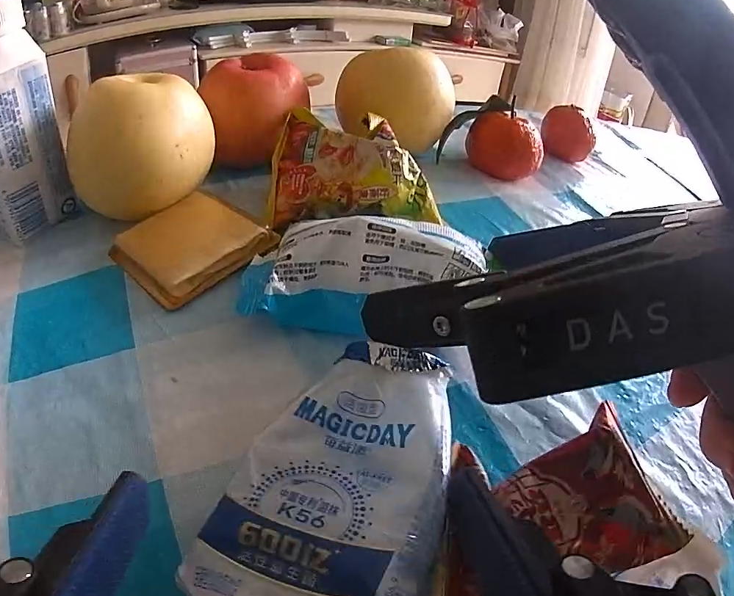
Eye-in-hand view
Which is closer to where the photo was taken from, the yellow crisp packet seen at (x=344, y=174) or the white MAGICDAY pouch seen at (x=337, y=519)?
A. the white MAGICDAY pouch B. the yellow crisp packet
A

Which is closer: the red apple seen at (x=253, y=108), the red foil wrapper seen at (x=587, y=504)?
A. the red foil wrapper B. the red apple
A

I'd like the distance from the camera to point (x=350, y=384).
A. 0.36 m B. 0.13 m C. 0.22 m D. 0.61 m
B

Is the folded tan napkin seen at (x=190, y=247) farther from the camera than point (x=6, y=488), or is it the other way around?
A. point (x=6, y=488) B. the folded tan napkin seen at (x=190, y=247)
B

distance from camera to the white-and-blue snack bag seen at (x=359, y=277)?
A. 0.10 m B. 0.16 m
B

